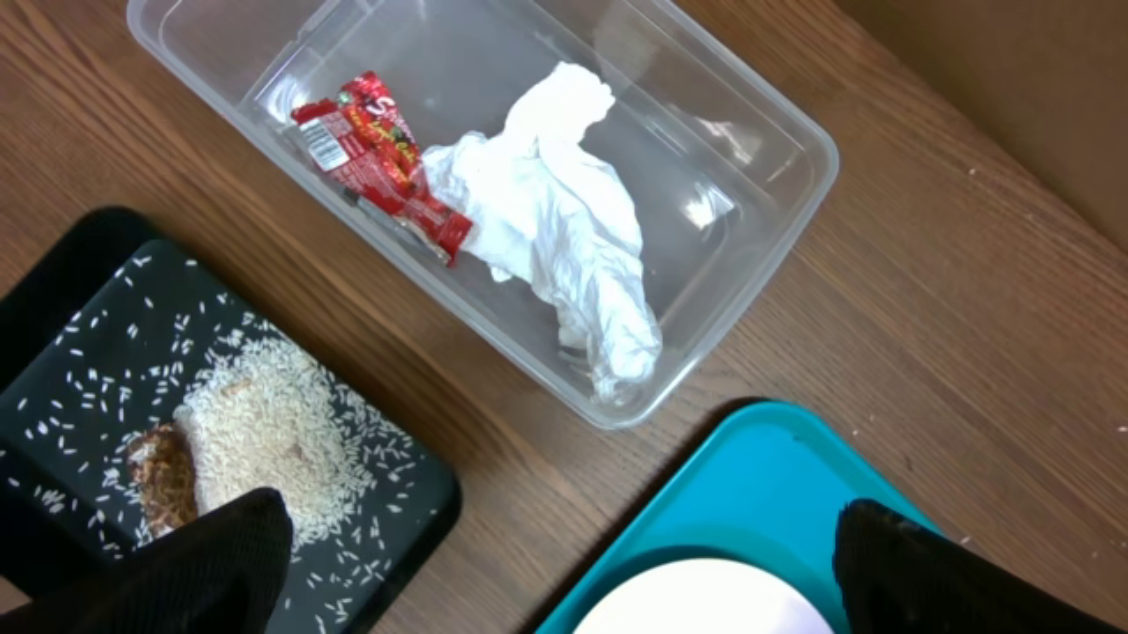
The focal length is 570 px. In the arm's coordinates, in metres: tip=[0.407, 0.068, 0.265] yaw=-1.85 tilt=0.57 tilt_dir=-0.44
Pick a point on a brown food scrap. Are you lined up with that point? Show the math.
Brown food scrap: pixel (159, 451)
Where the gripper would land: (520, 418)
Gap right in the picture ≈ -0.209 m
Gap up in the picture ≈ -0.019 m
Picture right, in the arm's axes = (cos(yaw), sin(yaw)) = (cos(-1.85), sin(-1.85)) = (-0.276, -0.961)
Picture up, in the arm's axes = (-sin(yaw), cos(yaw)) = (0.961, -0.276)
Move = gap right * picture right + gap up * picture up = -0.209 * (-0.276, -0.961) + (-0.019) * (0.961, -0.276) = (0.039, 0.206) m
Goal = tip + move = (0.407, 0.068) + (0.039, 0.206) = (0.446, 0.274) m
Distance to move = sqrt(0.039^2 + 0.206^2) = 0.210 m
Lined up (within 0.02 m)? 0.210 >= 0.02, so no
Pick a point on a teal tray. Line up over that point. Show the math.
Teal tray: pixel (746, 508)
Where the gripper would land: (520, 418)
Gap right in the picture ≈ 0.147 m
Gap up in the picture ≈ -0.058 m
Picture right, in the arm's axes = (cos(yaw), sin(yaw)) = (cos(-1.85), sin(-1.85)) = (-0.276, -0.961)
Picture up, in the arm's axes = (-sin(yaw), cos(yaw)) = (0.961, -0.276)
Move = gap right * picture right + gap up * picture up = 0.147 * (-0.276, -0.961) + (-0.058) * (0.961, -0.276) = (-0.096, -0.125) m
Goal = tip + move = (0.407, 0.068) + (-0.096, -0.125) = (0.311, -0.057) m
Distance to move = sqrt((-0.096)^2 + (-0.125)^2) = 0.158 m
Already lined up (within 0.02 m)? 0.158 >= 0.02, so no
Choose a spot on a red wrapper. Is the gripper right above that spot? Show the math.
Red wrapper: pixel (355, 129)
Where the gripper would land: (520, 418)
Gap right in the picture ≈ -0.105 m
Gap up in the picture ≈ 0.176 m
Picture right, in the arm's axes = (cos(yaw), sin(yaw)) = (cos(-1.85), sin(-1.85)) = (-0.276, -0.961)
Picture up, in the arm's axes = (-sin(yaw), cos(yaw)) = (0.961, -0.276)
Move = gap right * picture right + gap up * picture up = -0.105 * (-0.276, -0.961) + 0.176 * (0.961, -0.276) = (0.198, 0.052) m
Goal = tip + move = (0.407, 0.068) + (0.198, 0.052) = (0.605, 0.120) m
Distance to move = sqrt(0.198^2 + 0.052^2) = 0.205 m
Lined up (within 0.02 m)? 0.205 >= 0.02, so no
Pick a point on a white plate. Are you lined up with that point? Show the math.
White plate: pixel (695, 596)
Where the gripper would land: (520, 418)
Gap right in the picture ≈ 0.111 m
Gap up in the picture ≈ -0.111 m
Picture right, in the arm's axes = (cos(yaw), sin(yaw)) = (cos(-1.85), sin(-1.85)) = (-0.276, -0.961)
Picture up, in the arm's axes = (-sin(yaw), cos(yaw)) = (0.961, -0.276)
Move = gap right * picture right + gap up * picture up = 0.111 * (-0.276, -0.961) + (-0.111) * (0.961, -0.276) = (-0.137, -0.076) m
Goal = tip + move = (0.407, 0.068) + (-0.137, -0.076) = (0.270, -0.008) m
Distance to move = sqrt((-0.137)^2 + (-0.076)^2) = 0.157 m
Lined up (within 0.02 m)? 0.157 >= 0.02, so no
